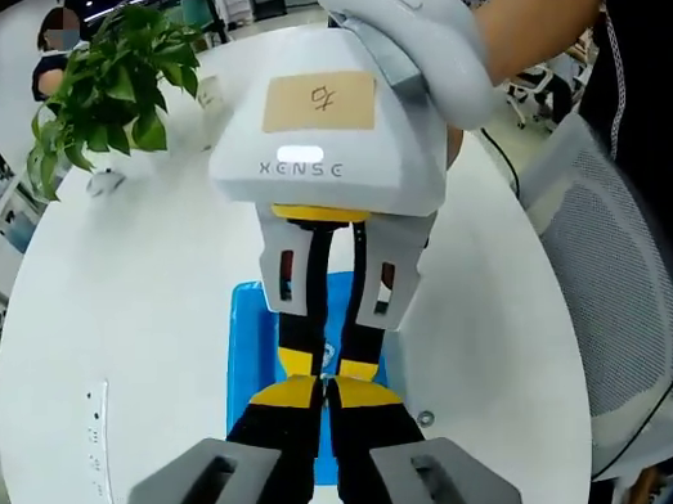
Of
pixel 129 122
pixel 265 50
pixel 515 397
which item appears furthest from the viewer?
pixel 265 50

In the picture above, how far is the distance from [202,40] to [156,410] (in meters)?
3.002

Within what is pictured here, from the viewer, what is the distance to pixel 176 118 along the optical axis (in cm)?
55.8

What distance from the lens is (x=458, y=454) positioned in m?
0.049

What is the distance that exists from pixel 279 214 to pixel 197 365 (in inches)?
9.68

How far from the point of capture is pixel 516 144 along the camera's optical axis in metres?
1.509

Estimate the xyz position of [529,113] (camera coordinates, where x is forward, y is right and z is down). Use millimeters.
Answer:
(1633, 1638, -1157)

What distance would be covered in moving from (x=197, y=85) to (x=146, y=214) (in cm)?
26.0

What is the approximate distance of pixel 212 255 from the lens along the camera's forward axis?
312mm

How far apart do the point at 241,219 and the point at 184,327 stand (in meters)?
0.156

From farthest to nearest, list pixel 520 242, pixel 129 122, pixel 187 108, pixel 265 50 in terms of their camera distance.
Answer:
pixel 265 50
pixel 187 108
pixel 129 122
pixel 520 242

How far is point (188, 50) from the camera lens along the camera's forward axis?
0.288 m

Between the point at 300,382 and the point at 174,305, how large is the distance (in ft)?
0.816

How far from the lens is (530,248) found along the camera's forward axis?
276 mm

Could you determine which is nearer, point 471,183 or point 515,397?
point 515,397

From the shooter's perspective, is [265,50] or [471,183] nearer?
[471,183]

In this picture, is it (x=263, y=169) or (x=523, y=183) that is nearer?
(x=263, y=169)

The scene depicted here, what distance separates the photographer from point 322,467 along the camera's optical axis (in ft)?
0.557

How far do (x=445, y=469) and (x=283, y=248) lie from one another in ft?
0.384

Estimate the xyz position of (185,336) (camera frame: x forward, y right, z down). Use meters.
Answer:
(0.257, -0.166, 0.094)

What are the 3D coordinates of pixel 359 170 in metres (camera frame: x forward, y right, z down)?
(0.054, 0.005, -0.017)

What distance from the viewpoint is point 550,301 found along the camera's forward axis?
238 millimetres

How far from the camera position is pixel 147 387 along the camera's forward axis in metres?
0.223
